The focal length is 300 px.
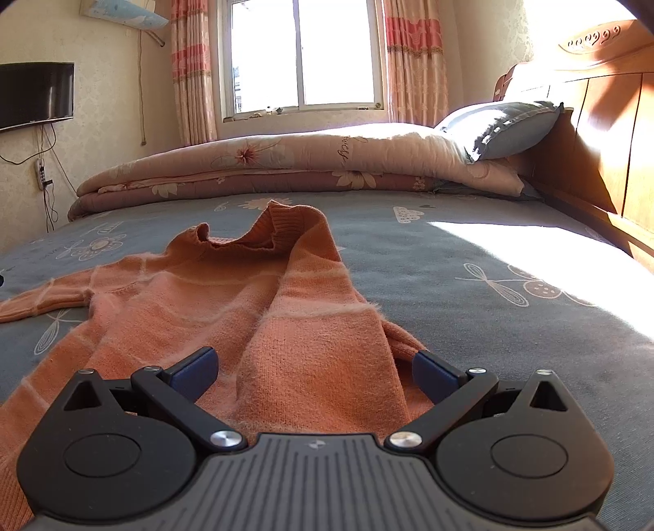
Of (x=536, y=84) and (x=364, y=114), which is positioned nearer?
(x=536, y=84)

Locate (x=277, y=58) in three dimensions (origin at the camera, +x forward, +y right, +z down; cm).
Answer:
(215.7, -34.6, -196.9)

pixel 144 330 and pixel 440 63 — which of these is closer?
pixel 144 330

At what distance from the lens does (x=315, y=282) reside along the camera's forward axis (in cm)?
32.1

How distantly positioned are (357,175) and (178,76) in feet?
7.740

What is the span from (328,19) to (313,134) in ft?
6.688

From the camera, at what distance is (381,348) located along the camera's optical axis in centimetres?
20.1

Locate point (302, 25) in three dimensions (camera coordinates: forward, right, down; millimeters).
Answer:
(1972, -125, -2236)

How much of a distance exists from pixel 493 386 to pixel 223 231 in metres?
0.608

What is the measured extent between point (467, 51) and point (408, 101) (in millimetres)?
692

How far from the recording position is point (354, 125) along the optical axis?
226.2cm

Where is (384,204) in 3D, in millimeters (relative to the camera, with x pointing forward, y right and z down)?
(750, 172, -196)

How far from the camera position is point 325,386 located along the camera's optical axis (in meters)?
0.169

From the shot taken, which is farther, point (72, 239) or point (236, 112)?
point (236, 112)

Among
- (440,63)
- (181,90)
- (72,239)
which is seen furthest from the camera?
(181,90)

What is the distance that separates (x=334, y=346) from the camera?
199 millimetres

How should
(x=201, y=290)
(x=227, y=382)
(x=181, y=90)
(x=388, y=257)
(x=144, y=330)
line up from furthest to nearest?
(x=181, y=90), (x=388, y=257), (x=201, y=290), (x=144, y=330), (x=227, y=382)

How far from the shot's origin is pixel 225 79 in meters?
2.263

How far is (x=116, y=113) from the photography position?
181.0cm

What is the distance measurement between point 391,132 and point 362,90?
1.713 meters

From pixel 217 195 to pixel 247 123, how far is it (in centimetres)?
173.6

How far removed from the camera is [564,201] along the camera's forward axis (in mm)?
656

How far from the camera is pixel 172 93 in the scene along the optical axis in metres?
2.269
